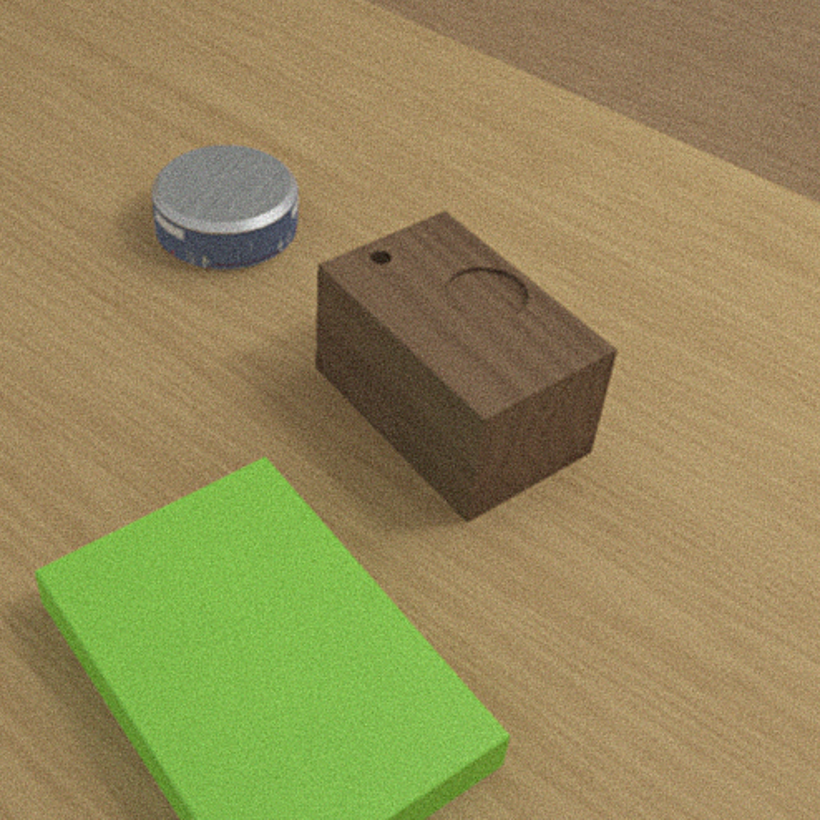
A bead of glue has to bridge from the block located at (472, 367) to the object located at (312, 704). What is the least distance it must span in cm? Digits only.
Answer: 6.7
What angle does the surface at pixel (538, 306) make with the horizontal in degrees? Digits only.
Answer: 0
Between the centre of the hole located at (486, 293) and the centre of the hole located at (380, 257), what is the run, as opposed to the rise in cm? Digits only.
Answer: 5.7
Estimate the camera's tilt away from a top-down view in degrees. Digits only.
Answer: 44
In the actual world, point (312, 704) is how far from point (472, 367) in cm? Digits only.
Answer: 16.7
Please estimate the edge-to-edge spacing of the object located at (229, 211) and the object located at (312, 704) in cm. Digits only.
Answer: 16.3
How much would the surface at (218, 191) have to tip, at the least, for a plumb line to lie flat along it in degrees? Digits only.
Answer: 90
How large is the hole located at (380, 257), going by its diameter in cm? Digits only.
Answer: 1.1
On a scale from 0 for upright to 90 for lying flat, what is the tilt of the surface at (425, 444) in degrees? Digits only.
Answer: 0
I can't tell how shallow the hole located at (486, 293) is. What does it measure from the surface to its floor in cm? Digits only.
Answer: 0.3
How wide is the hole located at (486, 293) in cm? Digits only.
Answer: 4.0
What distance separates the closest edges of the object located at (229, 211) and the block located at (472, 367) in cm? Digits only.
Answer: 8.5
